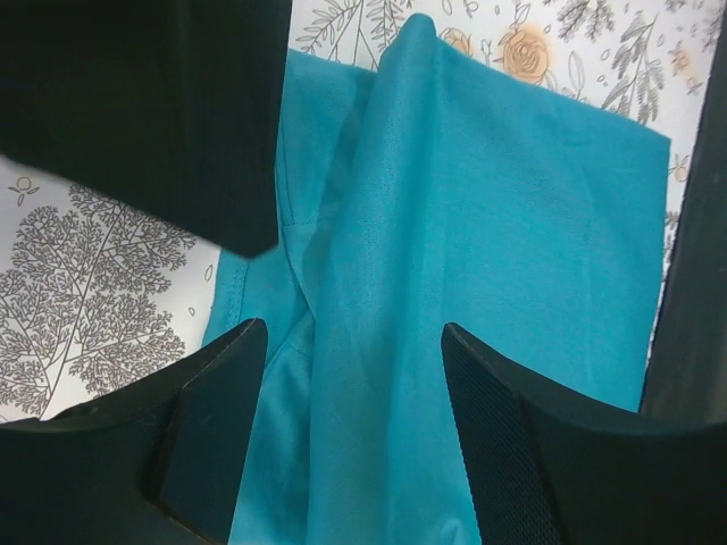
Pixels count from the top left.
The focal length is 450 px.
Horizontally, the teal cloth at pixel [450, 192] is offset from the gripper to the right.
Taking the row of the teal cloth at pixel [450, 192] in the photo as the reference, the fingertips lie below it.
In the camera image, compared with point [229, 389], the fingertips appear higher.
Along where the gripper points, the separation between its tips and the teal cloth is 74 millimetres.
